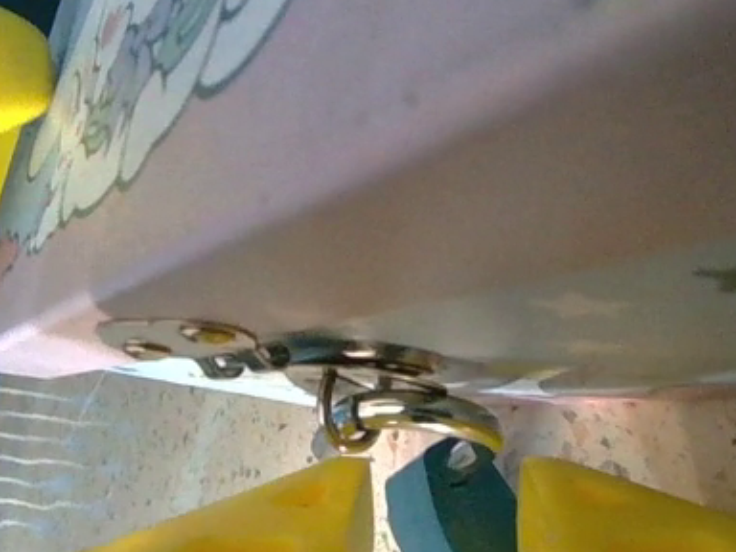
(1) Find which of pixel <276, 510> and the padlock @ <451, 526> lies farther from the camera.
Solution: the padlock @ <451, 526>
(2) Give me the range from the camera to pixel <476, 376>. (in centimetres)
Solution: I'd say 9.7 centimetres.
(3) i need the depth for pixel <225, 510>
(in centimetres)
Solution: It's 8.0 centimetres away.
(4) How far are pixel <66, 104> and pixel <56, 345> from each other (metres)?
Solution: That's roughly 0.037 metres.
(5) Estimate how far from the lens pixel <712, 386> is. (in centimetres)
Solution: Depth: 8.6 centimetres.
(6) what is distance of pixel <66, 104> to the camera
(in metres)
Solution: Around 0.115 metres.
